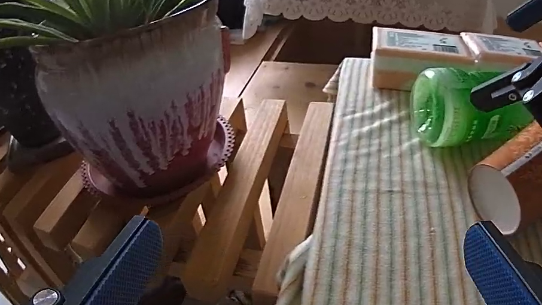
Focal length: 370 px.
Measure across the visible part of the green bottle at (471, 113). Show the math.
True size: about 5.7 cm
Edges: (467, 70), (474, 140)
Size in pixels = sqrt((474 - 467)^2 + (140 - 70)^2) = 70 px
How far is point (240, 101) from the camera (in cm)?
42.9
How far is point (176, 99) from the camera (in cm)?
22.9
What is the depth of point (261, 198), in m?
0.322
